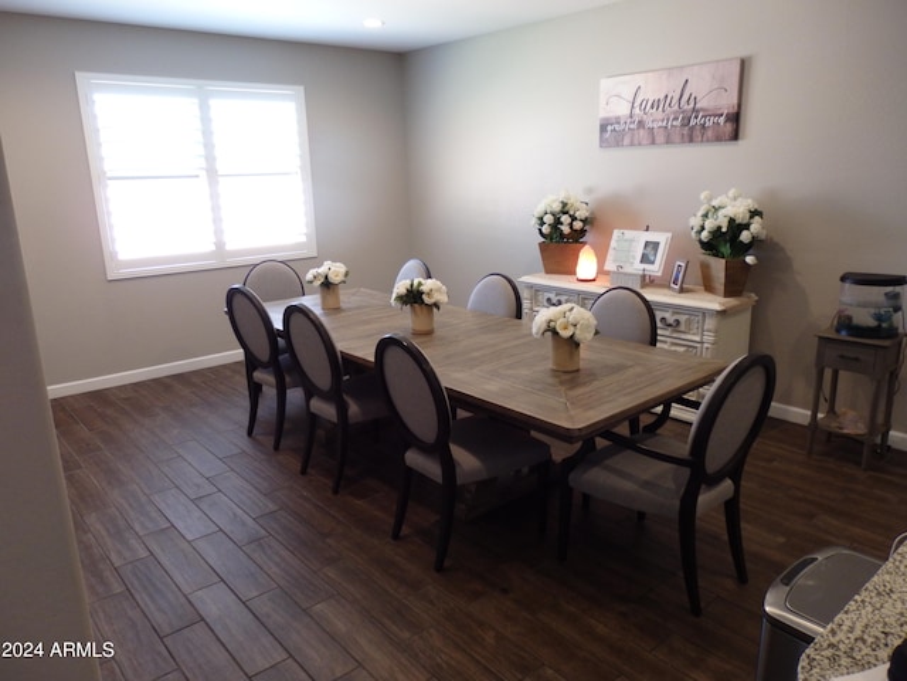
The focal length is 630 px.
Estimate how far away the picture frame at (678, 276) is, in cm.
386.5
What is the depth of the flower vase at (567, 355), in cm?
253.7
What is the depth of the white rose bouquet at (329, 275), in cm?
384.4
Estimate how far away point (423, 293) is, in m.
3.137
